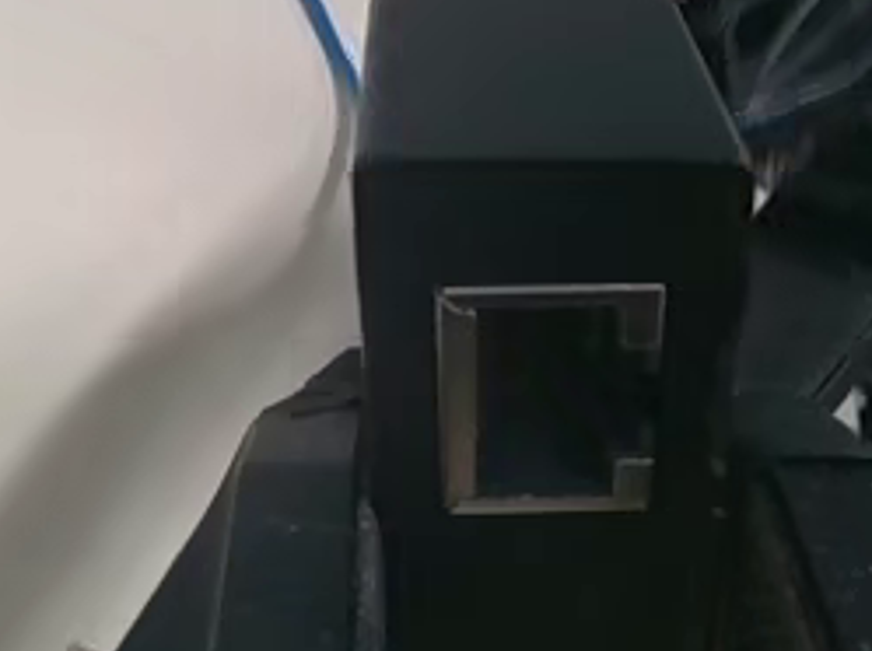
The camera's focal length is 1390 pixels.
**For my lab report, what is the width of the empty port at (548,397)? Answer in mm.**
12 millimetres

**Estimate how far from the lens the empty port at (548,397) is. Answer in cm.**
7.4 centimetres

